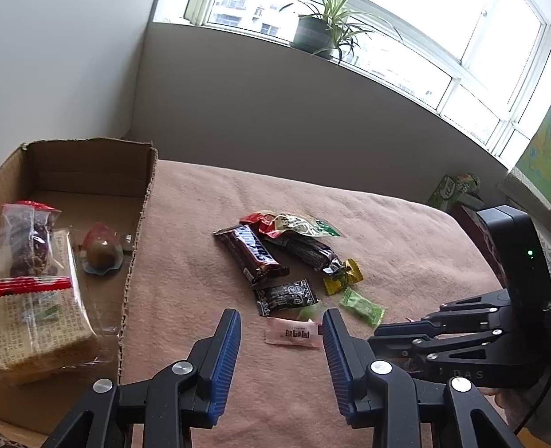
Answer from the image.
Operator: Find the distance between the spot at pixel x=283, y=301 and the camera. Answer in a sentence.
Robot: From where the picture was taken, the spot at pixel x=283, y=301 is about 222 mm away.
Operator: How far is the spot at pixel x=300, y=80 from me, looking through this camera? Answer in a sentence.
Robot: Seen from the camera, the spot at pixel x=300, y=80 lies at a depth of 666 mm.
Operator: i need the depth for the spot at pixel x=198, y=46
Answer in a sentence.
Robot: The spot at pixel x=198, y=46 has a depth from the camera of 571 mm.
